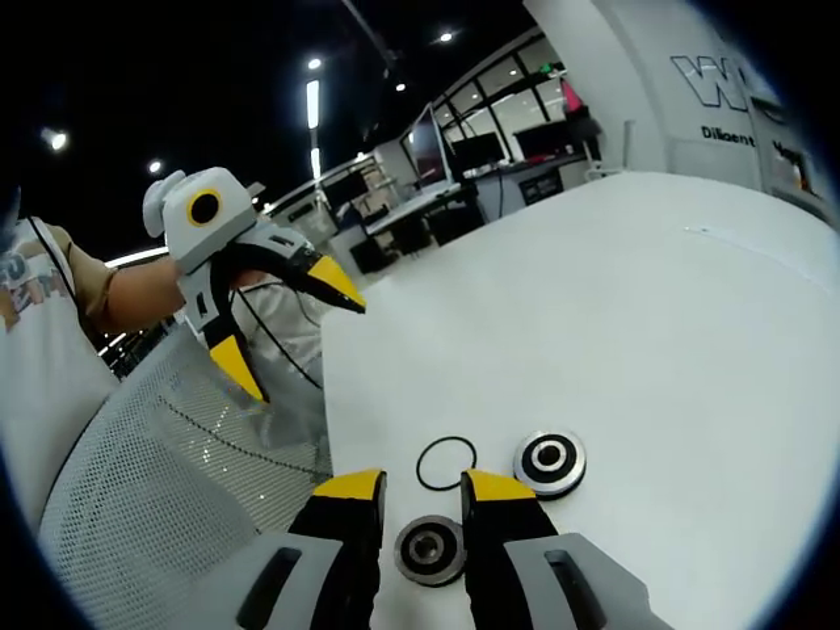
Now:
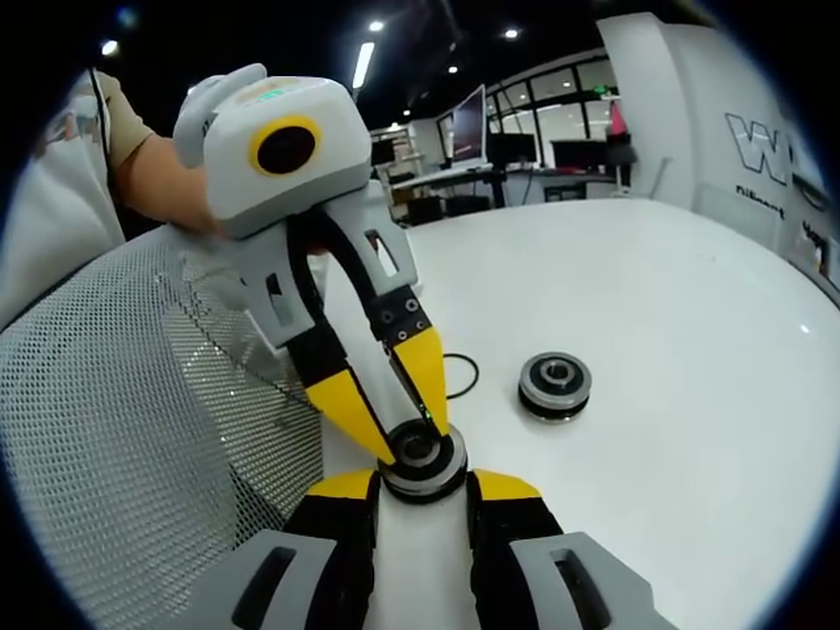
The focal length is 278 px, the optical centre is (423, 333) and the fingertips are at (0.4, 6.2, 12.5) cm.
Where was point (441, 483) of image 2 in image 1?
[450, 576]
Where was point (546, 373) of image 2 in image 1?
[538, 460]
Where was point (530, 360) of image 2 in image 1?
[522, 443]
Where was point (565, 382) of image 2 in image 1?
[558, 466]
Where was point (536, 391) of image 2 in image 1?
[531, 482]
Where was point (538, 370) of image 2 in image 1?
[530, 458]
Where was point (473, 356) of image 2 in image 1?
[468, 435]
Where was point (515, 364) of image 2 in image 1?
[510, 435]
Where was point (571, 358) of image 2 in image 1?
[563, 434]
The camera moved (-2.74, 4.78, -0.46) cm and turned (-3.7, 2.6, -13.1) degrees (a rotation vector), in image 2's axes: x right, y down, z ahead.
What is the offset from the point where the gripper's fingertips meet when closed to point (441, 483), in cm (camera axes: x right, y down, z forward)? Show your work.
In image 1: (450, 576)
Lens distortion: too large to triangulate
Depth ≈ 10.5 cm
Right of the camera ≈ 0.8 cm
Down from the camera ≈ 6.3 cm
From the fingertips = (right, down, depth) - fingertips = (0.8, 6.3, 10.5) - (0.4, 6.2, 12.5) = (0.4, 0.1, -2.0) cm
Between the fingers? yes
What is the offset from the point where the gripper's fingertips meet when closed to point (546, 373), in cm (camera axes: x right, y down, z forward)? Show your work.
In image 1: (538, 460)
Lens distortion: too large to triangulate
Depth ≈ 14.0 cm
Right of the camera ≈ 6.7 cm
Down from the camera ≈ 2.2 cm
From the fingertips = (right, down, depth) - fingertips = (6.7, 2.2, 14.0) - (0.4, 6.2, 12.5) = (6.3, -4.0, 1.5) cm
Between the fingers? no
